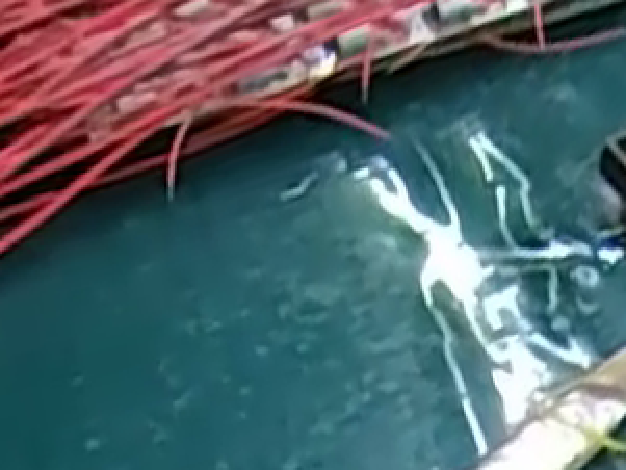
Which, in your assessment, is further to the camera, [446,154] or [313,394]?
[446,154]

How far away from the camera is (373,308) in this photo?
0.467 m

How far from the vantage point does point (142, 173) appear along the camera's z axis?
51.8cm

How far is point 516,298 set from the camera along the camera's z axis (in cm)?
45.8

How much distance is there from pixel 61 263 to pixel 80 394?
0.214ft

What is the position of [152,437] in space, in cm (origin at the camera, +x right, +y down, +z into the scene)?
(-4.4, 5.6, 43.4)

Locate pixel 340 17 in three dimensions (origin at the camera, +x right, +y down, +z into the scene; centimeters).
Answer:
(1.0, -7.7, 55.3)

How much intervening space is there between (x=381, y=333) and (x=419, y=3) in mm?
156

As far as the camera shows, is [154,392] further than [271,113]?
No

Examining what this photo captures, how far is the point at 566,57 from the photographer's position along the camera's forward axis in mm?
564

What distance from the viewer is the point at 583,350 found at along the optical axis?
0.442m

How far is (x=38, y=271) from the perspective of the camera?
503mm

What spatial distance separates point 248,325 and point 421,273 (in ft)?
0.183

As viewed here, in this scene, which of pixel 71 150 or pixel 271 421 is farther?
pixel 71 150

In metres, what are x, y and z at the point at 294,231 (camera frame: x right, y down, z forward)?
(-0.006, -0.001, 0.499)

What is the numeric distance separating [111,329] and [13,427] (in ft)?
0.149

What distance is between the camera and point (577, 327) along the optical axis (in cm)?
44.9

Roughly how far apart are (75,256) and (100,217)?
0.017 meters

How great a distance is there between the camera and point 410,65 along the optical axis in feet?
1.829

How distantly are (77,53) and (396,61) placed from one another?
110mm

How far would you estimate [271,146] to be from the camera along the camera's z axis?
1.758ft
